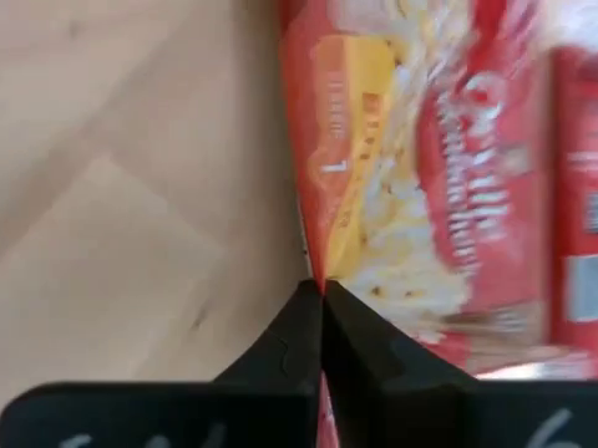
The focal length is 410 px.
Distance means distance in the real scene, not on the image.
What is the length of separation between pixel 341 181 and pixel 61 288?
0.240 feet

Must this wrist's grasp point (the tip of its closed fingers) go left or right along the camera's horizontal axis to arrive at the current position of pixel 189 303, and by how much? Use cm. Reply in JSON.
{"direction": "left", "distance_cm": 3.4}

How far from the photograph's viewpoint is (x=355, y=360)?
2.79 inches

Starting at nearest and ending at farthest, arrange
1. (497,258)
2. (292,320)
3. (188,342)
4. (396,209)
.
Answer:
1. (292,320)
2. (188,342)
3. (396,209)
4. (497,258)

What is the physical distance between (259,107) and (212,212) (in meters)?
0.031

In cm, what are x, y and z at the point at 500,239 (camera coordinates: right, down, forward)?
(7.3, 0.6, 14.9)

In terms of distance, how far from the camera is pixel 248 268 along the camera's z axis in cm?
10.9

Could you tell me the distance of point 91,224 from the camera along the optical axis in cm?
9.0

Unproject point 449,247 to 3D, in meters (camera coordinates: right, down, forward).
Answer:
(0.050, 0.008, 0.137)

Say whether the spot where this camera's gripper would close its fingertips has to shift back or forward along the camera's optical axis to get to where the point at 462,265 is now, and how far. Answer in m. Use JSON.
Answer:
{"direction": "forward", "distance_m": 0.031}

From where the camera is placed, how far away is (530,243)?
15.8 centimetres

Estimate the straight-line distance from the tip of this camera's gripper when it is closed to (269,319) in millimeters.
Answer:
17

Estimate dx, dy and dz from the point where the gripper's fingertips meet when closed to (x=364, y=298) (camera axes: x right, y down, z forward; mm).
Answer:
(13, 3, 12)

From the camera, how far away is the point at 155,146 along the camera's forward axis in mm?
96

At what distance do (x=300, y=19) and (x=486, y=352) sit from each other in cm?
12.7

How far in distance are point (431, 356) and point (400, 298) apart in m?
0.062

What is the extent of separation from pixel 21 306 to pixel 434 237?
116mm

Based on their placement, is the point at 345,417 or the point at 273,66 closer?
the point at 345,417

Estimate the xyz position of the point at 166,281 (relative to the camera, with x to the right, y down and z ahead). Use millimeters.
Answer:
(-33, 14, 98)

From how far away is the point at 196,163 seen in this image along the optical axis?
3.98 inches

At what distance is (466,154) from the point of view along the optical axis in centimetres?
14.0

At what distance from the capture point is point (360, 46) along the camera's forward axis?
4.52 inches

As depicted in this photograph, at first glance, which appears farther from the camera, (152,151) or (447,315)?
(447,315)

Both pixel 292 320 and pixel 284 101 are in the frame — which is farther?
pixel 284 101

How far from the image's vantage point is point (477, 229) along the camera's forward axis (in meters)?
0.143

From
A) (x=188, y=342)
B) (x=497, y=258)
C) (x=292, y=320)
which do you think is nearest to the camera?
(x=292, y=320)

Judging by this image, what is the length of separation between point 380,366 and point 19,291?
7.5cm
